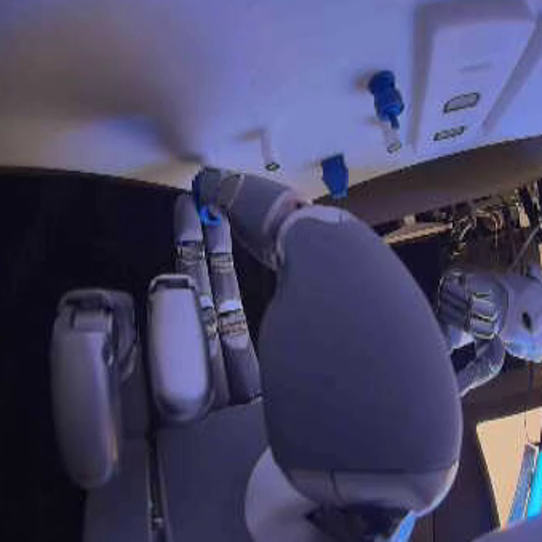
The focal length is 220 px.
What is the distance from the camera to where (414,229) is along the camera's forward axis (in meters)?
1.218

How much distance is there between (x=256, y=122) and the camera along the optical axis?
101 mm

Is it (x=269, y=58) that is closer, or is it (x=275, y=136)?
(x=269, y=58)

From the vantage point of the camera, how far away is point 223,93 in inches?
3.04

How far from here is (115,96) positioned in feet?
0.192

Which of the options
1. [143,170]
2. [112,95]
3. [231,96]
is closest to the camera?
[112,95]

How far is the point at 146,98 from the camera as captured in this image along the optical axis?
2.58 inches

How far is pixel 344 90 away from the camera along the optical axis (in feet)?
0.283

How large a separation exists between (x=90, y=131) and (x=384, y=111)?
0.132 meters

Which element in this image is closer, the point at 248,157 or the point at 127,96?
the point at 127,96

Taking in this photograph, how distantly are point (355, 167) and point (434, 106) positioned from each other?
3.59 inches

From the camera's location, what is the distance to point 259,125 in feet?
0.340

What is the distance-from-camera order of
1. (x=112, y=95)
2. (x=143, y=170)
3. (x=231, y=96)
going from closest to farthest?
(x=112, y=95) → (x=231, y=96) → (x=143, y=170)

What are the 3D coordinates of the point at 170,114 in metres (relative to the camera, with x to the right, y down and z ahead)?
(-0.043, -0.055, 0.078)

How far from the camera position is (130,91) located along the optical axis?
6.0 centimetres

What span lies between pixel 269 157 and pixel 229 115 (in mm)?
27

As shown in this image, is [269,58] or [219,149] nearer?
[269,58]

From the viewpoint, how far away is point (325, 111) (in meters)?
0.100

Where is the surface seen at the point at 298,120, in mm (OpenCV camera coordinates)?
(15, -65, 105)

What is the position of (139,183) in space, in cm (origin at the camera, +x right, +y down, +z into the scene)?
(-8.4, -4.6, 12.0)

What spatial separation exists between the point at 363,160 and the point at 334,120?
70mm

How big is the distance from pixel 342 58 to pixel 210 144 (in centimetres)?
7.5

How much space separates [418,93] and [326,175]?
0.266 ft
